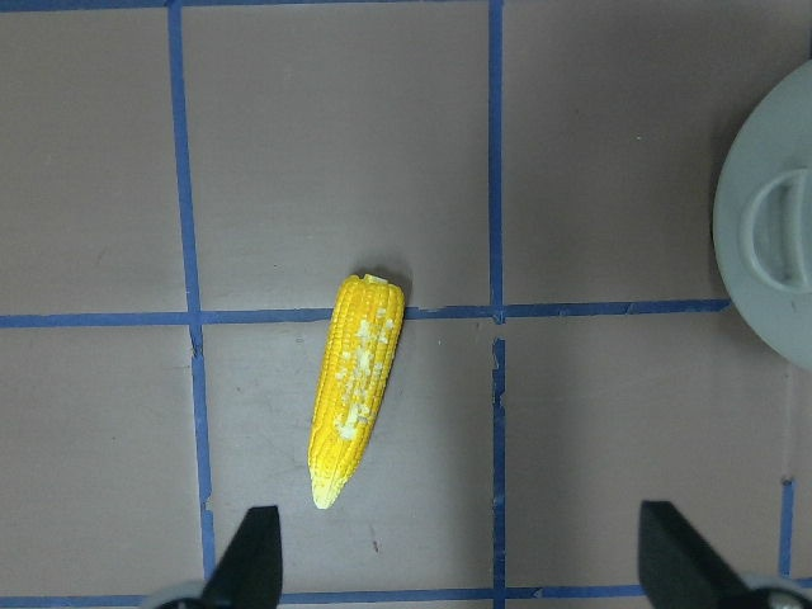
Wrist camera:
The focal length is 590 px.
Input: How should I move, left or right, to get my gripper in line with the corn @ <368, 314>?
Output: left
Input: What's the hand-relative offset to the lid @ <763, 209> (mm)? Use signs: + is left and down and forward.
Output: (-199, -93, 206)
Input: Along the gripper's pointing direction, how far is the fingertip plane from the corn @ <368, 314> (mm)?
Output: 261
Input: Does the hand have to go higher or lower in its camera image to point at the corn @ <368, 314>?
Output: up
